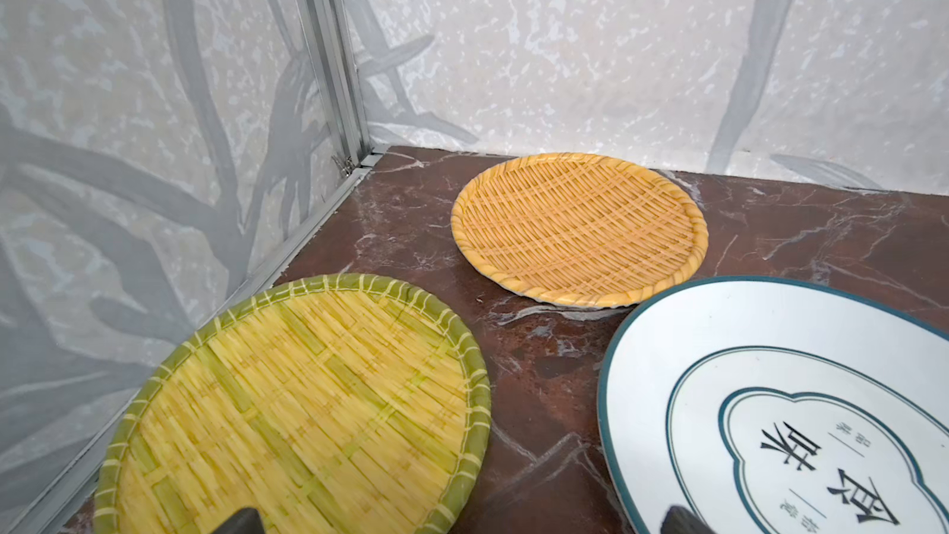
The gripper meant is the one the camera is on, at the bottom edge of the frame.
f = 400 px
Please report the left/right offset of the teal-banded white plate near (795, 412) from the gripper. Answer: Right by 165 mm
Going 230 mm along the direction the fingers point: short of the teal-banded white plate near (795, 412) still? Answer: No
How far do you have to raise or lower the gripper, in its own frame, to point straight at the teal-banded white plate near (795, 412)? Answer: Down by 46 mm
